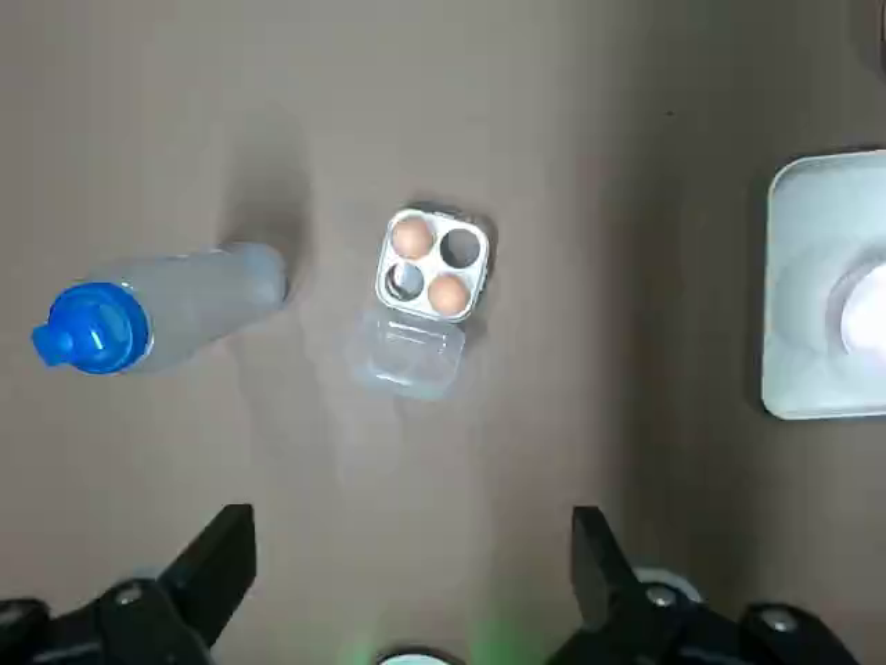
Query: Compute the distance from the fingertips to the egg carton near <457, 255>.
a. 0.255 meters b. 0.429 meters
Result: b.
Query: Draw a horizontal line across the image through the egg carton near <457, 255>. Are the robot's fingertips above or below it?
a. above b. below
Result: b.
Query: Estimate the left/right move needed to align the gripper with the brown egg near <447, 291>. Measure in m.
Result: right 0.004 meters
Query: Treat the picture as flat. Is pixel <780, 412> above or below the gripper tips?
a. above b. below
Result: a.
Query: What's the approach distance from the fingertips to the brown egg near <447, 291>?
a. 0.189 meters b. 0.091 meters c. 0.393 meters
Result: c.
